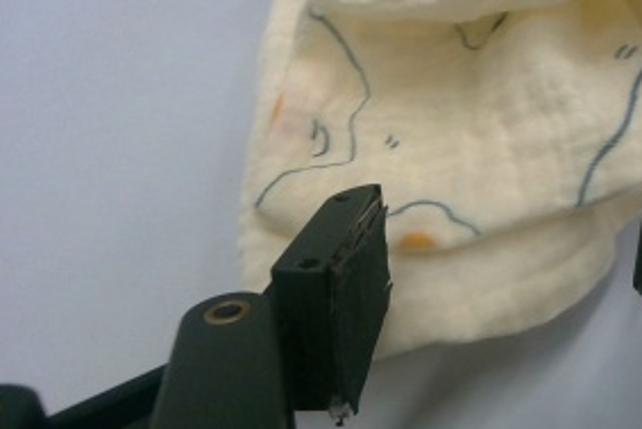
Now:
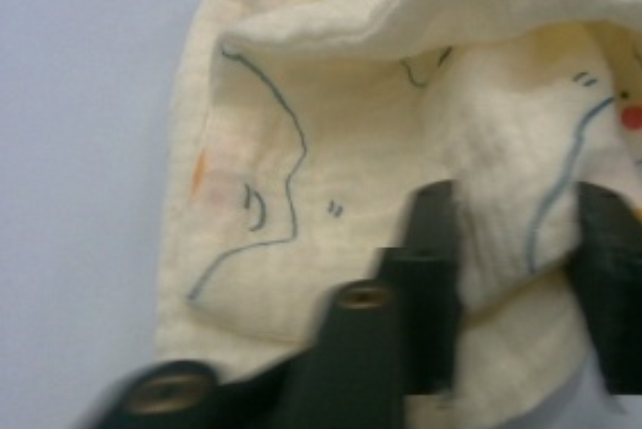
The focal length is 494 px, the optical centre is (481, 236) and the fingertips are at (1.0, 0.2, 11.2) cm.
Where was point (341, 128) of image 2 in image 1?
[401, 81]
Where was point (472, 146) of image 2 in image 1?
[531, 96]
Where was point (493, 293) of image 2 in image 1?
[534, 215]
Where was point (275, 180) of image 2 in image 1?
[340, 117]
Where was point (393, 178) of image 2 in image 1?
[447, 120]
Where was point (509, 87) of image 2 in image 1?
[563, 50]
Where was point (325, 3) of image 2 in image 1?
out of view
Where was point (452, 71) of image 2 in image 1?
[510, 34]
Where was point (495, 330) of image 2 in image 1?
[525, 249]
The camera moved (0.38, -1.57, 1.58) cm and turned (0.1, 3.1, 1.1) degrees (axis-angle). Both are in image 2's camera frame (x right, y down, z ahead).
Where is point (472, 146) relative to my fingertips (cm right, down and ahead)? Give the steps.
In image 1: (531, 96)
Lens distortion: small
With the camera's turn undone = (531, 96) rotated by (-0.1, -3.1, -1.1) degrees = (501, 97)
Parallax in y = 97 − 146 = -49 px
Pixels from centre = 97 − 236 = -139 px
Depth = (focal length × move down − pixels from centre × move ahead) / parallax = (494 × (-1.57) − (-139) × 1.58) / (-49) = (-775.58 − (-219.62)) / (-49) = -555.96 / (-49) = 11.3 cm
Right of the camera = (x − centre x) × depth / focal length = (472 − 481) × 11.3 / 494 = -0.2 cm
Down from the camera = (y − centre y) × depth / focal length = (146 − 236) × 11.3 / 494 = -2.1 cm
From the fingertips = (right, down, depth) − fingertips = (-0.2, -2.1, 11.3) − (1.0, 0.2, 11.2) = (-1.2, -2.3, 0.1) cm
Is that point where the fingertips would close? no
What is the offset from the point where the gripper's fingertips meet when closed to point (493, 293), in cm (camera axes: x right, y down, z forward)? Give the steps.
In image 1: (534, 215)
Lens distortion: small
With the camera's turn undone = (534, 215) rotated by (-0.1, -3.1, -1.1) degrees = (507, 215)
Parallax in y = 215 − 293 = -78 px
Pixels from centre = 215 − 236 = -21 px
Depth = (focal length × move down − pixels from centre × move ahead) / parallax = (494 × (-1.57) − (-21) × 1.58) / (-78) = (-775.58 − (-33.18)) / (-78) = -742.4 / (-78) = 9.5 cm
Right of the camera = (x − centre x) × depth / focal length = (493 − 481) × 9.5 / 494 = 0.2 cm
Down from the camera = (y − centre y) × depth / focal length = (293 − 236) × 9.5 / 494 = 1.1 cm
From the fingertips = (right, down, depth) − fingertips = (0.2, 1.1, 9.5) − (1.0, 0.2, 11.2) = (-0.8, 0.9, -1.7) cm
Is that point where the fingertips would close? yes
